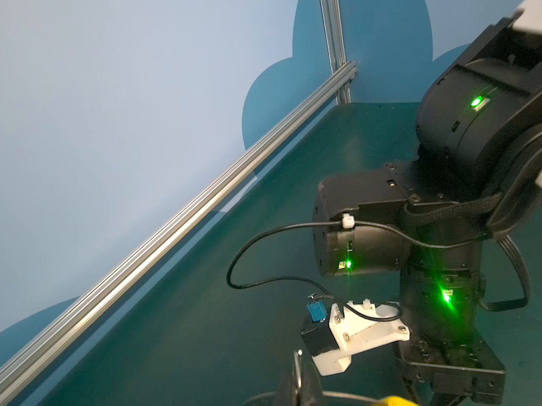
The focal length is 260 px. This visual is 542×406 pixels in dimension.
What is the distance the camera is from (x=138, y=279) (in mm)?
483

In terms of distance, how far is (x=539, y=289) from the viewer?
0.886 feet

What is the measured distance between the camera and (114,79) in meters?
0.436

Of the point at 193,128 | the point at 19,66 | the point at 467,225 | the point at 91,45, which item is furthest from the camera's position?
the point at 193,128

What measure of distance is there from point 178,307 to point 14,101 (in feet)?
1.095

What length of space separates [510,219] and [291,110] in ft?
2.078

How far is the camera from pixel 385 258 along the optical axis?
0.152 m

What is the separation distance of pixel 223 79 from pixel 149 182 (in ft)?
0.791

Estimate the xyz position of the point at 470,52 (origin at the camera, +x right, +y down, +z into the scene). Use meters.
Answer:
(0.121, -0.085, 0.157)

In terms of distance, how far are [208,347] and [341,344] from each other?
0.834 ft

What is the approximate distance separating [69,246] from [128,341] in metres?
0.168

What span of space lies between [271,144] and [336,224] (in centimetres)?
50.3

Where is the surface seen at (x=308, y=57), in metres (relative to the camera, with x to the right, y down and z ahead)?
(0.102, -0.353, 0.718)

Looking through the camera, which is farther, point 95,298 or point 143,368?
point 95,298

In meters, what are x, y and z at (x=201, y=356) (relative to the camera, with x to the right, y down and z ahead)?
(-0.098, 0.207, 0.366)

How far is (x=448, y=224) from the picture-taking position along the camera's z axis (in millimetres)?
142

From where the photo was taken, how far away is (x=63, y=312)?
1.425ft

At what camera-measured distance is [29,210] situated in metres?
0.389

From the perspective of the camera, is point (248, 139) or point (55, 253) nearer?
point (55, 253)

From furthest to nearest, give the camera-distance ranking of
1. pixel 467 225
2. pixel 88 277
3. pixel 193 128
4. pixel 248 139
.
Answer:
pixel 248 139 → pixel 193 128 → pixel 88 277 → pixel 467 225

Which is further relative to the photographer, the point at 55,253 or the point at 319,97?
the point at 319,97

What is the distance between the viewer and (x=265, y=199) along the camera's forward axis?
59.1 centimetres

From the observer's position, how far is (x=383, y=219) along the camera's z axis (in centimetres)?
14.9
